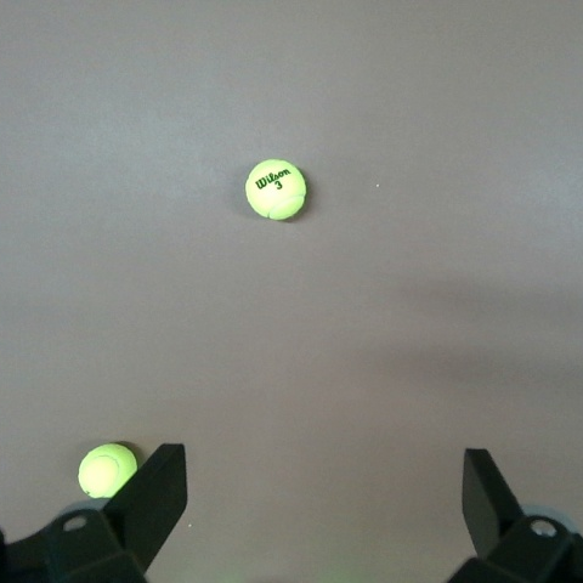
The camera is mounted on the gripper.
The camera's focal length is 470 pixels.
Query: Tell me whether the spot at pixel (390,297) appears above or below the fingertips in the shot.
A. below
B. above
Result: B. above
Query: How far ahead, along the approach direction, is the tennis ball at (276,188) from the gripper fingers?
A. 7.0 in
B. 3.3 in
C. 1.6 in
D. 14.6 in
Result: D. 14.6 in
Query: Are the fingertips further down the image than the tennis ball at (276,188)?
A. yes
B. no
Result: A. yes
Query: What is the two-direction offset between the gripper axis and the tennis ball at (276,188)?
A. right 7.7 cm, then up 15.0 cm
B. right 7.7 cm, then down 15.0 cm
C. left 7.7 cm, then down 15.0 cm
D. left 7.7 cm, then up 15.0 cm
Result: D. left 7.7 cm, then up 15.0 cm
